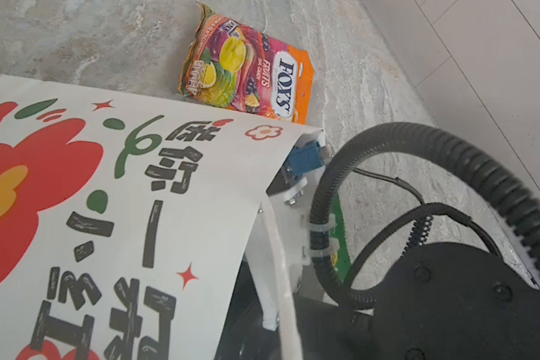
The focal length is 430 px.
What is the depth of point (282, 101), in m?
0.57
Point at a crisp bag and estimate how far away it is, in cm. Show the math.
Position in the image: (244, 71)
Edges: (190, 50), (312, 82)
Apparent size = √((312 − 190)² + (82 − 50)²) = 126 px
Actual size ≈ 17.2 cm
Distance from the camera = focal length × actual size / apparent size = 430 × 17.2 / 126 = 58.7 cm
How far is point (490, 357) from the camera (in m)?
0.15
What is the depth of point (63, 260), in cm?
16.5
